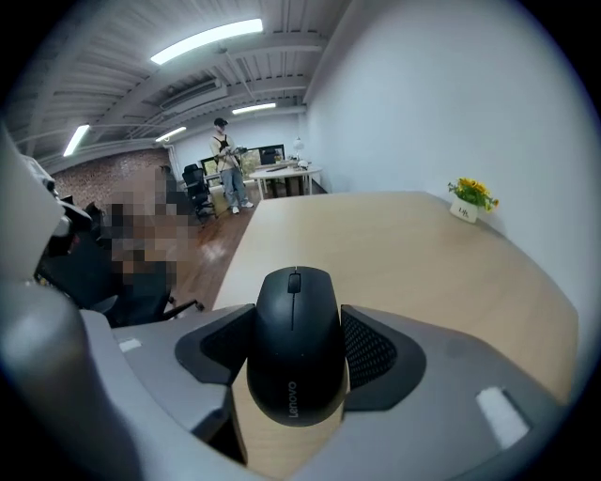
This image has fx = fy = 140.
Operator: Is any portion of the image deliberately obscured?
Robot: Yes, an area on the left side of the image is pixelated.
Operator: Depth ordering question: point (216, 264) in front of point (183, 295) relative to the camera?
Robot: No.
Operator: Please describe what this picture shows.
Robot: A gripper holds a black Lenovo computer mouse above a light wooden table with a small pot of yellow flowers, while a person in a cap stands in the office space behind.
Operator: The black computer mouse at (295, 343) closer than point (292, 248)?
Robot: Yes.
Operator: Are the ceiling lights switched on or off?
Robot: The ceiling lights are switched on.
